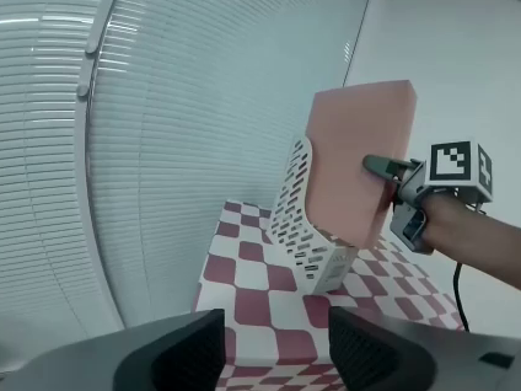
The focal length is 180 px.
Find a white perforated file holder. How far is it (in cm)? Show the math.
Pixel: (297, 220)
Opposite edges: (284, 175), (330, 290)
Apparent span = √((330 − 284)² + (290 − 175)²) = 124 px
Physical span ≈ 31.1 cm
Depth = focal length × physical span ÷ apparent span = 180 × 31.1 ÷ 124 = 45.1 cm
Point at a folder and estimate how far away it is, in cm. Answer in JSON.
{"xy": [356, 157], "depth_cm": 33.3}
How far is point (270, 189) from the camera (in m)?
0.936
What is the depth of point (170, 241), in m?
0.676
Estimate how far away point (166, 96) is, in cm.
43.9
